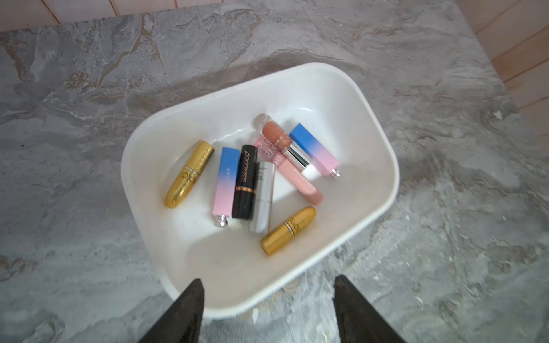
Moving straight along its axis, the tool tip reaches the level of the lipstick located at (294, 176) after 5.7 inches.
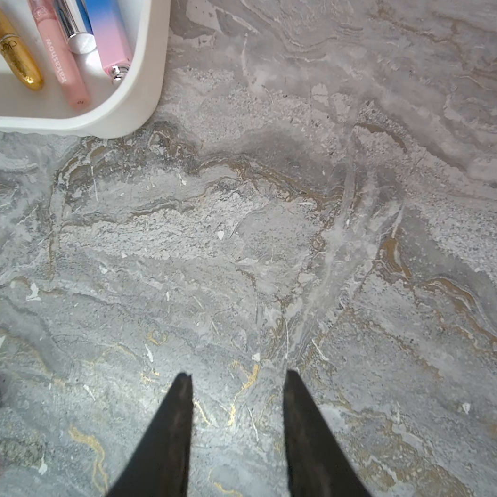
Moving straight along its axis, the tool tip reaches the level of the gold lipstick located at (2, 32) after 8.3 inches.
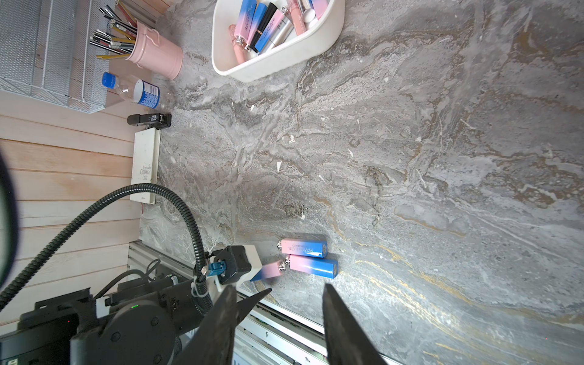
Moving straight along its axis, the tool tip reaches the level of the white storage box located at (311, 43) after 11.0 inches.
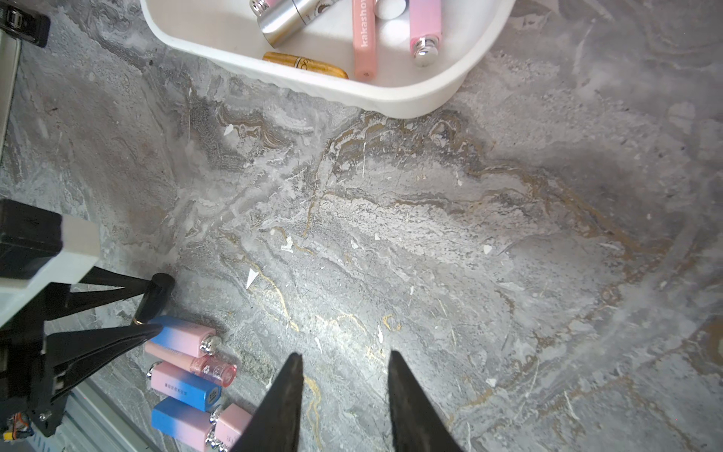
Moving straight along its axis, the tool tip reaches the level of the white storage box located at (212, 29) after 8.0 inches.
